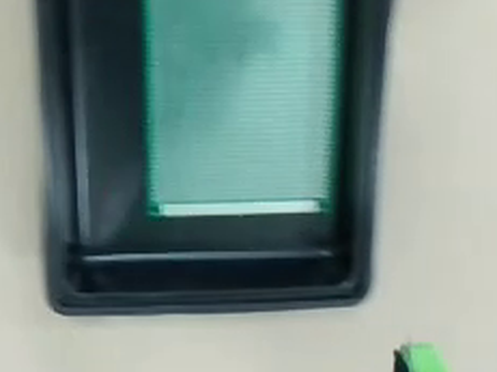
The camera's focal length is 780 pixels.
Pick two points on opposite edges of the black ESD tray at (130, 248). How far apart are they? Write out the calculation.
True size ≈ 13.2 cm
Edges: (42, 80), (382, 76)
Size in pixels = √((382 − 42)² + (80 − 76)²) = 340 px
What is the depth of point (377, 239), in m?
0.349
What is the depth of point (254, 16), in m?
0.317
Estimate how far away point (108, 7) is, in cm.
31.4
